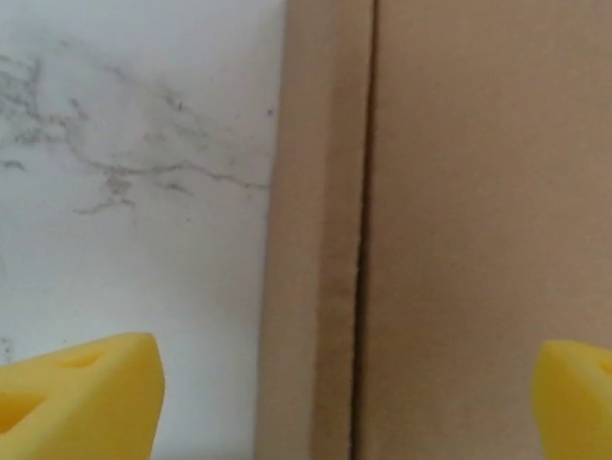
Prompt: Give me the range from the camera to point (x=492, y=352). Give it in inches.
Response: 4.7 inches

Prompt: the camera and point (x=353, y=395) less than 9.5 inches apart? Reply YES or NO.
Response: YES

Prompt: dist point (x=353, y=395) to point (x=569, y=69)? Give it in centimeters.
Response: 9.6 centimeters

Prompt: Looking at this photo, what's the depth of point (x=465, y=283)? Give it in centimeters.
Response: 11.8 centimeters

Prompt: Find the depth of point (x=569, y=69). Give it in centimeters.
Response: 13.1 centimeters

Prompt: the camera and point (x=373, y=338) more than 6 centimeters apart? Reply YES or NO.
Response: YES

